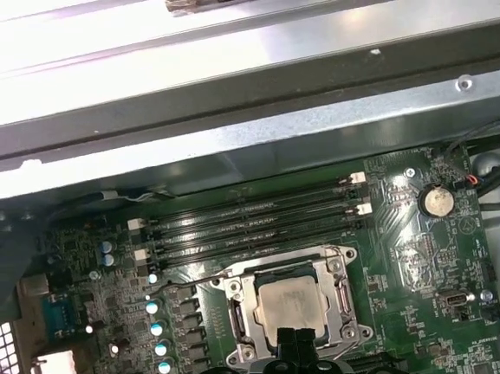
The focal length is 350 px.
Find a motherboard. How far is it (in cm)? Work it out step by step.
Location: (362, 251)
Edge pixels: (46, 334), (495, 275)
Size in pixels = sqrt((495 - 46)^2 + (334 - 275)^2) = 453 px
Actual size: about 30.3 cm
Distance = focal length * actual size / size in pixels = 350 * 30.3 / 453 = 23.4 cm
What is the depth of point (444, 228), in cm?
23.7
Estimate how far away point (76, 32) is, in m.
0.261
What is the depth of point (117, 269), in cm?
23.7
